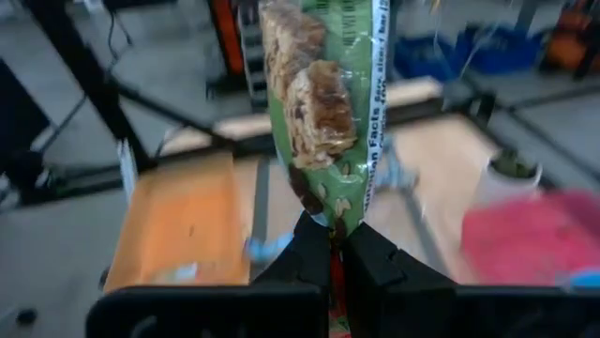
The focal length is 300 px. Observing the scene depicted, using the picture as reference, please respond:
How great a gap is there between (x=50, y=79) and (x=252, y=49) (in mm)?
2956

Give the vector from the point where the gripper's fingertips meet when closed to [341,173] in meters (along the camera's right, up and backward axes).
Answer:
(0.001, 0.018, 0.025)

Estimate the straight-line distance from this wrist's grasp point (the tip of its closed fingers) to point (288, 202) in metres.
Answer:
0.471

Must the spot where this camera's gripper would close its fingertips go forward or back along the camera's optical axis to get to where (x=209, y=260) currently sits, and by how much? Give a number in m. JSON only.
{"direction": "forward", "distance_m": 0.390}

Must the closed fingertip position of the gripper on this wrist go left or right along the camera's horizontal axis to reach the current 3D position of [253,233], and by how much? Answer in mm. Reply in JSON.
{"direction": "left", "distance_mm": 95}

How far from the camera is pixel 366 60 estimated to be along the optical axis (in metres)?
0.080

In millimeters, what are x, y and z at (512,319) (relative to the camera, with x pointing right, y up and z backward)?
(25, -18, -36)

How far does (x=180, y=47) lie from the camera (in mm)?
4038

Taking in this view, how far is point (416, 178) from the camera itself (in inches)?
22.13

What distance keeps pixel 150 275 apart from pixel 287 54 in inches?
19.03

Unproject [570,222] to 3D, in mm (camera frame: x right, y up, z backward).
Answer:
(406, -79, -452)

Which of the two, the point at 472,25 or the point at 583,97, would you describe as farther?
the point at 472,25

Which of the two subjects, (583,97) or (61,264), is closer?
(61,264)

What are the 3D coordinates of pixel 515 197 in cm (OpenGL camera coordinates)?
(31.4, -4.0, -44.1)

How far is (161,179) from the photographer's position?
2.003 feet

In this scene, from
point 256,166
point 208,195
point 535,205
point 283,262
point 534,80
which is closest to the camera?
point 283,262

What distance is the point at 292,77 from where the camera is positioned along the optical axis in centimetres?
8.5

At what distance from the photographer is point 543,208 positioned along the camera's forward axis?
17.60 inches

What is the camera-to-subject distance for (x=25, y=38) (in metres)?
4.470

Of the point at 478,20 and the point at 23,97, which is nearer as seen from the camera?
the point at 23,97

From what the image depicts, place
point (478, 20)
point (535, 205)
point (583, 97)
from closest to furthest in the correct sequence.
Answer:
point (535, 205)
point (583, 97)
point (478, 20)

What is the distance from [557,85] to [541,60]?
0.357 metres

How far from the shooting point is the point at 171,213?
583mm

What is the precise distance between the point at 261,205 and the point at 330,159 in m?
0.510

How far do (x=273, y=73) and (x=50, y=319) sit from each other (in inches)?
71.53

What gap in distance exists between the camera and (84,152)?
238.8 centimetres

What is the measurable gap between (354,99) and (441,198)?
51.4cm
